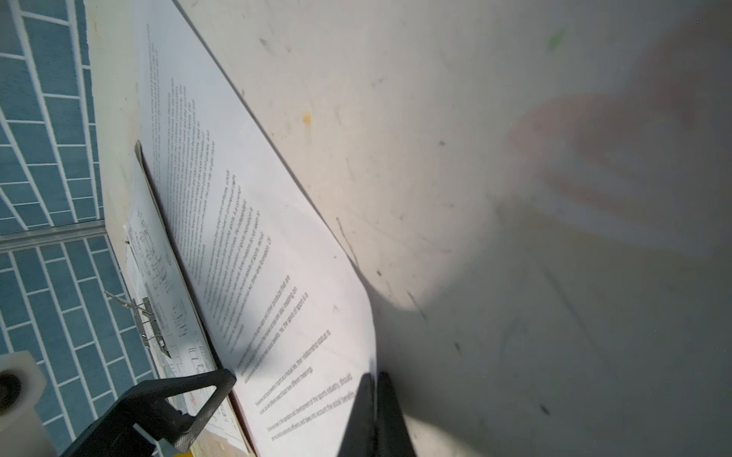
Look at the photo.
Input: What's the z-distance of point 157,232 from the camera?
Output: 27.0 centimeters or so.
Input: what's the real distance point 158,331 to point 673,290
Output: Roughly 58.8 centimeters in a straight line.
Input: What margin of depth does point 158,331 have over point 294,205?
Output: My estimate is 33.5 centimeters.
